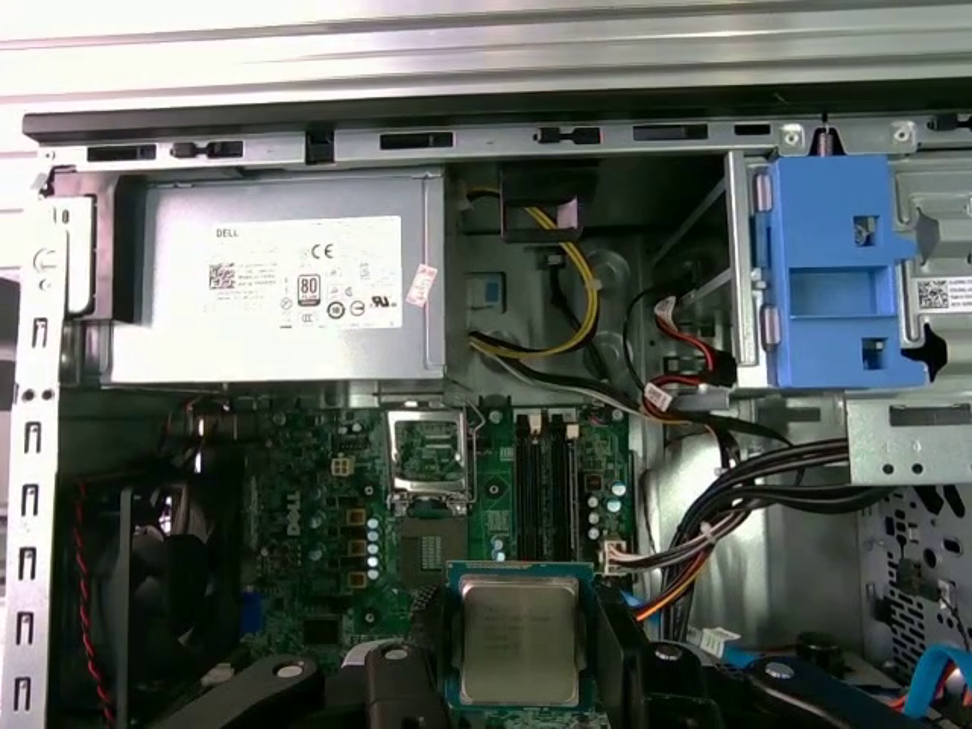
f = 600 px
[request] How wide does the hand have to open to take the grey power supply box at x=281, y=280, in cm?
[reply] 7.8
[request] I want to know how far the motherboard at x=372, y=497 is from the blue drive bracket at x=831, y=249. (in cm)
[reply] 27.0
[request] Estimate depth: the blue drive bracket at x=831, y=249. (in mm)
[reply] 207
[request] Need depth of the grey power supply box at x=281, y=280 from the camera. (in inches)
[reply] 9.0
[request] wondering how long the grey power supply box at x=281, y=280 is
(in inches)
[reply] 4.5
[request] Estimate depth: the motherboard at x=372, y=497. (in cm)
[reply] 36.1
